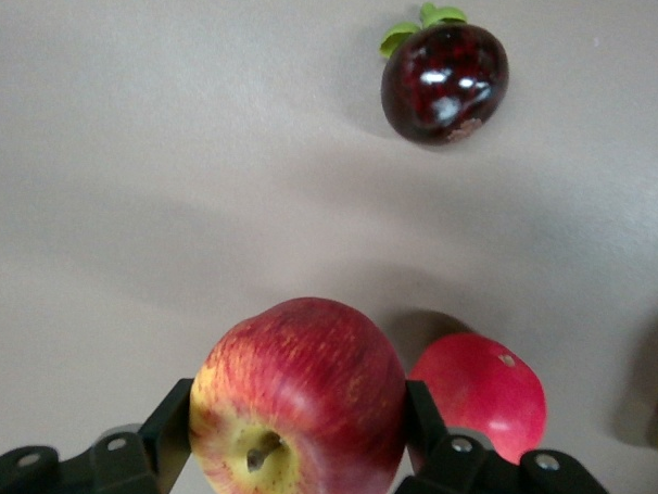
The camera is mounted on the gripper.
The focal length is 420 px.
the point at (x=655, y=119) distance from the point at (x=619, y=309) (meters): 0.114
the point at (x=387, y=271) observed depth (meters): 0.267
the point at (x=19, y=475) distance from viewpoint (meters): 0.095
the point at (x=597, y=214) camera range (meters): 0.249
